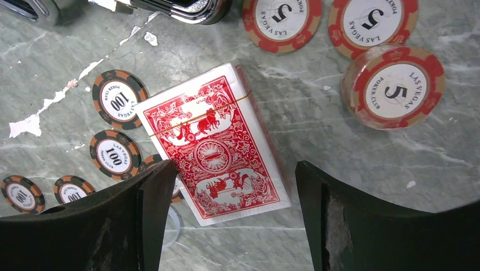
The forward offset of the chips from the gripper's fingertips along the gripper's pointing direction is 39mm.
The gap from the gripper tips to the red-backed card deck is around 22mm.
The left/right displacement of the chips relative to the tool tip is 78mm to the left.
